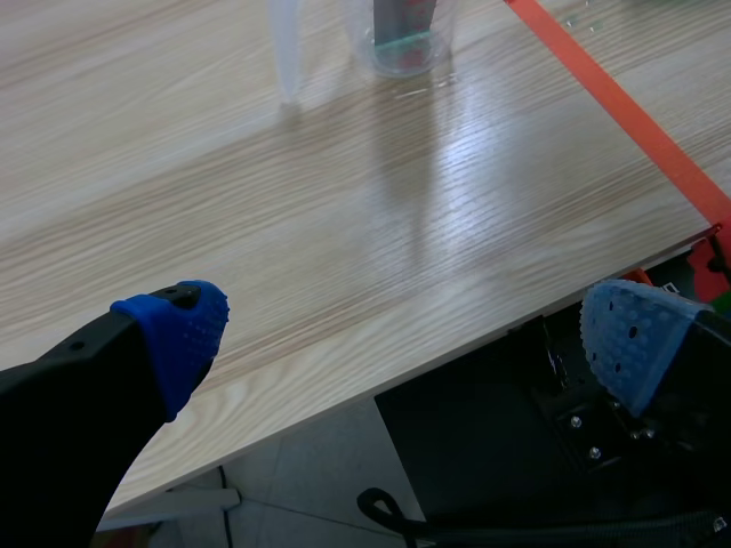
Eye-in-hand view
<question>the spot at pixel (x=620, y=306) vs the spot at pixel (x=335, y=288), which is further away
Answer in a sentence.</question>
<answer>Of the spot at pixel (x=620, y=306) and the spot at pixel (x=335, y=288), the one sitting further away is the spot at pixel (x=335, y=288).</answer>
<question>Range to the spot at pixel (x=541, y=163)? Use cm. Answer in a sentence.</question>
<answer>The spot at pixel (x=541, y=163) lies at roughly 28.4 cm from the camera.</answer>
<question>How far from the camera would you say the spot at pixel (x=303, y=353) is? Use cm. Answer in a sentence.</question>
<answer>From where the picture was taken, the spot at pixel (x=303, y=353) is about 25.5 cm away.</answer>
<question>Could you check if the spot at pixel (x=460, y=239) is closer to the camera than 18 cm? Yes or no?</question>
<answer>no</answer>
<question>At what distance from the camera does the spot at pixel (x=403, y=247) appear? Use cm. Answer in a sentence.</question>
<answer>Measured from the camera, the spot at pixel (x=403, y=247) is 27.3 cm away.</answer>
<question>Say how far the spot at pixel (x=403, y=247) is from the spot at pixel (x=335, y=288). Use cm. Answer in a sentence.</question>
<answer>Taking depth into account, the spot at pixel (x=403, y=247) and the spot at pixel (x=335, y=288) are 4.8 cm apart.</answer>
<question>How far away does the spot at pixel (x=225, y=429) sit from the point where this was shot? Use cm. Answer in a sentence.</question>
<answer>The depth of the spot at pixel (x=225, y=429) is 24.4 cm.</answer>
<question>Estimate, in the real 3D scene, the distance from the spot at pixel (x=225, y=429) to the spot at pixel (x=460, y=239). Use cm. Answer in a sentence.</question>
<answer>The segment joining the spot at pixel (x=225, y=429) and the spot at pixel (x=460, y=239) has a length of 17.3 cm.</answer>
